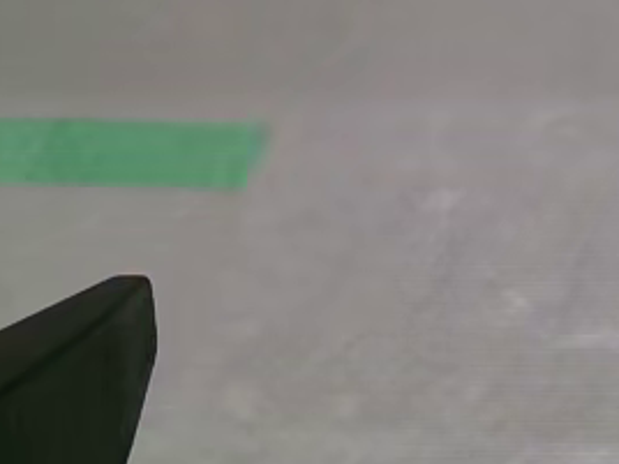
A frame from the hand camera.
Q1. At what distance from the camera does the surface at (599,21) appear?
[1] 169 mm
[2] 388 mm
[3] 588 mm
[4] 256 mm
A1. 4

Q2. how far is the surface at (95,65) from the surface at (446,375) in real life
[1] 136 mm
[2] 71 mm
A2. 1

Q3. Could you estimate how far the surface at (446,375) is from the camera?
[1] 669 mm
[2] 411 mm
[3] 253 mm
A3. 3

